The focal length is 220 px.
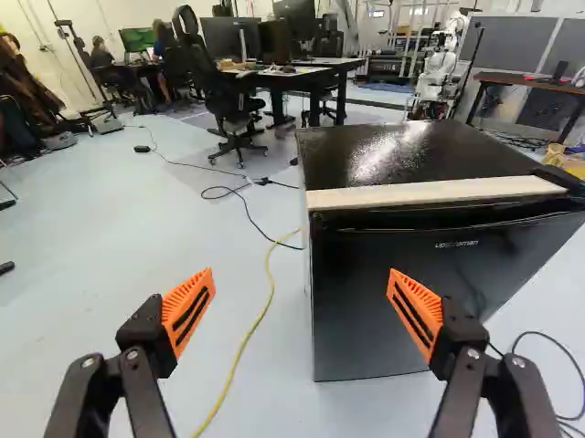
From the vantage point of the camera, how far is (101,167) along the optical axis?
243.2cm

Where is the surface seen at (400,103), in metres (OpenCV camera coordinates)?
(1.844, -2.327, 4.057)

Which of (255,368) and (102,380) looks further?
(255,368)

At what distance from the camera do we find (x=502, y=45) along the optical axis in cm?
224.9

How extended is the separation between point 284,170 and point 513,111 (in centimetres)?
279.8

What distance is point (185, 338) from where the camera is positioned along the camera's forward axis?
0.135 m

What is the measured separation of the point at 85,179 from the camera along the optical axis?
2228 mm

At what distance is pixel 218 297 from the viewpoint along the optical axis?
1.083 m

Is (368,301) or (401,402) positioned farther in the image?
(401,402)

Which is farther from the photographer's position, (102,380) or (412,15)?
(412,15)

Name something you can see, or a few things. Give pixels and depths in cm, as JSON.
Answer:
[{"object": "floor", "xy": [120, 246], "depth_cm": 141.6}]

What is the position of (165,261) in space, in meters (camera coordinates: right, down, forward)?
(-0.809, 0.200, 1.290)

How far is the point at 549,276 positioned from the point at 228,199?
6.800 feet

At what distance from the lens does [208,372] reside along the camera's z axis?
0.834 metres

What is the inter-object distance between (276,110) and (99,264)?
112.60 inches

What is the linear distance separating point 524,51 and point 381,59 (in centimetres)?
342.9

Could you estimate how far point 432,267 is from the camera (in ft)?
1.258

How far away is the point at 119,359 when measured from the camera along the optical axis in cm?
10.1
